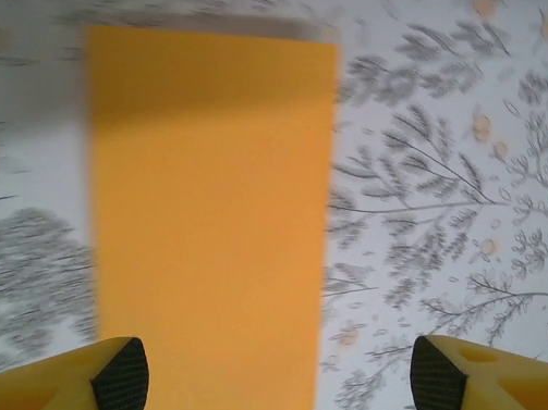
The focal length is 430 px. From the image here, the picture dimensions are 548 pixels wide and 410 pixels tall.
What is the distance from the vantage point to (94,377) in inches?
2.80

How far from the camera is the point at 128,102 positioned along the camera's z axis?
167 mm

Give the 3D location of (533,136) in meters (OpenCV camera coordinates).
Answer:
(0.146, -0.039, 0.238)

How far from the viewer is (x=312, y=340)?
212mm

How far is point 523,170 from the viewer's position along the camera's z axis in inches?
9.42

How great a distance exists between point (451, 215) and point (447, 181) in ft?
0.06

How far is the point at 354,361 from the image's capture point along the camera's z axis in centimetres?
22.2

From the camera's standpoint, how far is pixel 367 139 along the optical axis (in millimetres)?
204

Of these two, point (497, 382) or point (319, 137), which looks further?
point (319, 137)

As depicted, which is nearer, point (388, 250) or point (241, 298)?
point (241, 298)

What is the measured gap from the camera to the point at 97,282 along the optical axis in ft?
0.57

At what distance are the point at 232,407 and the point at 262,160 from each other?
0.12 meters

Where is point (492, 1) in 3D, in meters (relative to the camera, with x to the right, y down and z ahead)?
(0.112, -0.104, 0.215)

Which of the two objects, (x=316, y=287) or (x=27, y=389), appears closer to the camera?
(x=27, y=389)

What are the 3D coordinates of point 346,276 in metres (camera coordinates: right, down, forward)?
(0.036, 0.036, 0.213)

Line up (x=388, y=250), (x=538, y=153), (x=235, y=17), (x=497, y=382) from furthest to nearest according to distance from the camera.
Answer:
1. (x=538, y=153)
2. (x=388, y=250)
3. (x=235, y=17)
4. (x=497, y=382)

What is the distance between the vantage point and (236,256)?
192 mm

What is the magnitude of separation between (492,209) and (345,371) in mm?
121

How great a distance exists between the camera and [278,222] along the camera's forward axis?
0.643 feet

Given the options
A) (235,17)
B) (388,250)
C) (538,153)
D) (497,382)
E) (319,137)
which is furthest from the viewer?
(538,153)

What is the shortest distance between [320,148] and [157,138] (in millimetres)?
73

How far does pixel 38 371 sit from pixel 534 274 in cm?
26.9

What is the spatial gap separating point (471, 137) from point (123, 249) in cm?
18.2
